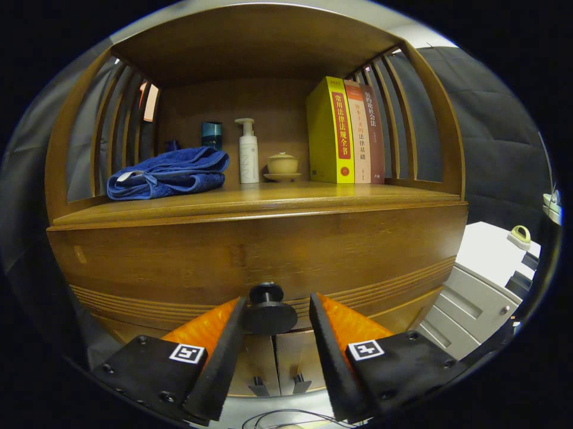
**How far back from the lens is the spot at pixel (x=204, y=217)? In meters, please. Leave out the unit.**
0.12

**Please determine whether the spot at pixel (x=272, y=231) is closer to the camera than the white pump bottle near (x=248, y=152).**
Yes.

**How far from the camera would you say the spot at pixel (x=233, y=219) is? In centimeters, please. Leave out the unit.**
13

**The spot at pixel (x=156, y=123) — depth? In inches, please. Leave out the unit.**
17

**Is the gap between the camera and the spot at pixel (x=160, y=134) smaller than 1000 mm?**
Yes.

